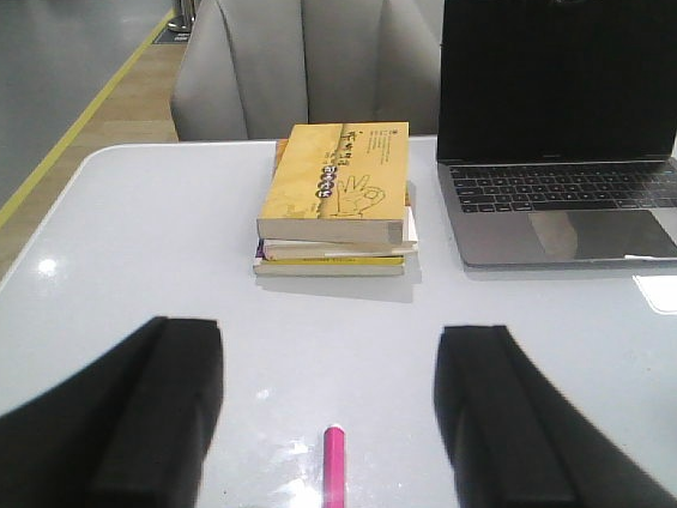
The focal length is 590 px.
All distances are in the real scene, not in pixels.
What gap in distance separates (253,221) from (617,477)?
0.626 metres

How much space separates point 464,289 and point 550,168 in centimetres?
25.7

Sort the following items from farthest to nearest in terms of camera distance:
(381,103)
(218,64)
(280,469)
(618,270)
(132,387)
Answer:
1. (381,103)
2. (218,64)
3. (618,270)
4. (280,469)
5. (132,387)

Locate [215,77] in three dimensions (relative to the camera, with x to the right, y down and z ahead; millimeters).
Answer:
(-209, -300, 985)

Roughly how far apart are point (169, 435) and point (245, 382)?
429mm

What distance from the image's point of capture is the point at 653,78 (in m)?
0.709

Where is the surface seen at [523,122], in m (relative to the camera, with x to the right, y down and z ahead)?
(0.231, -0.165, 0.735)

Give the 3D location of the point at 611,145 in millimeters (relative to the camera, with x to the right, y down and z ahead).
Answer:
(348, -138, 750)

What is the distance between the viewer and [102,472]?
0.076m

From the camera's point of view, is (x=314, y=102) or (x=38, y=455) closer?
(x=38, y=455)

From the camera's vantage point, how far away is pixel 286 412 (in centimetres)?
47.5

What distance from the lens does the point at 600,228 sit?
0.639m

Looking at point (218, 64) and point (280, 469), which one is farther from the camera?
point (218, 64)

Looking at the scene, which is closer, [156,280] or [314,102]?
[156,280]

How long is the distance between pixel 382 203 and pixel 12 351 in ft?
1.199

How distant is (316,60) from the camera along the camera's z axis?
1.064 metres

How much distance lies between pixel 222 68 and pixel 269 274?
0.534 meters

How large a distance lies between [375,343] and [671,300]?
0.285 metres

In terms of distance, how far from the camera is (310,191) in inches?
24.02

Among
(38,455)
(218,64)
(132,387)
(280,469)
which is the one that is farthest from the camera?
(218,64)

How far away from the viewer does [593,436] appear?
81 mm

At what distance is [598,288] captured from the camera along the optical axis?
57.7 centimetres

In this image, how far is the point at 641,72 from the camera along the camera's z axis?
2.313 ft
